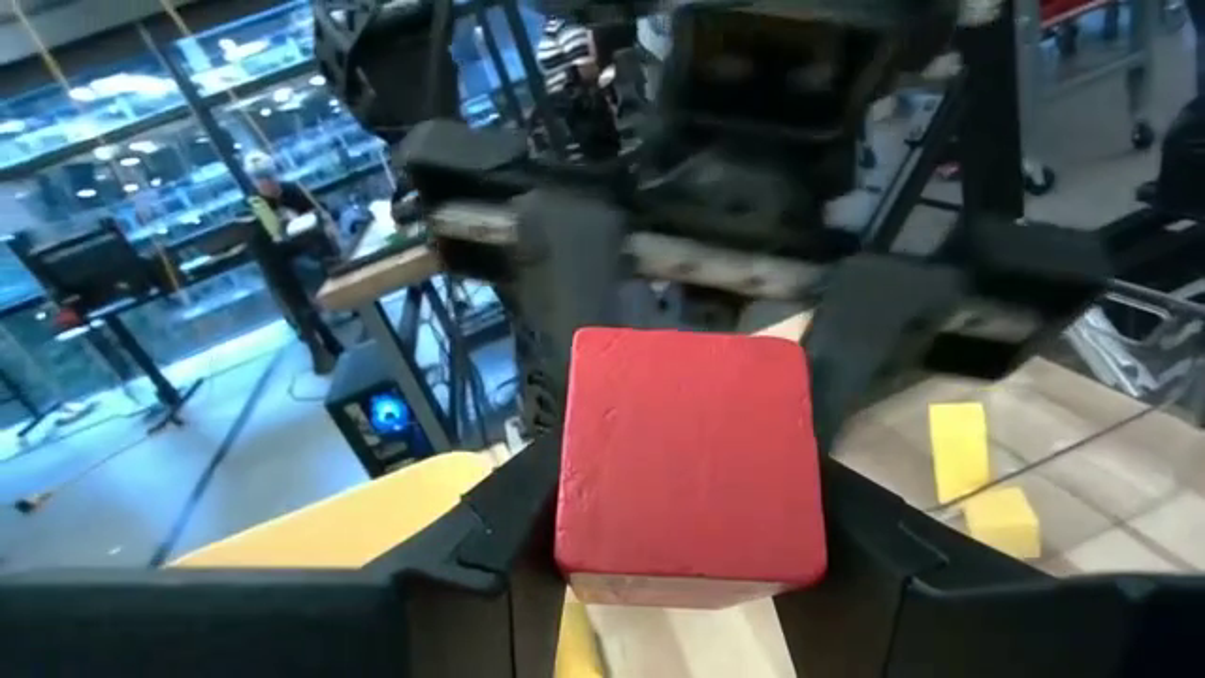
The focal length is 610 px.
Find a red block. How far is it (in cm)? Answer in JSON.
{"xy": [690, 454], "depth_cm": 7.4}
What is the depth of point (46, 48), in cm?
316.2
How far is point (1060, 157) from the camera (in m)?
2.741
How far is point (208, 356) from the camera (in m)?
3.800
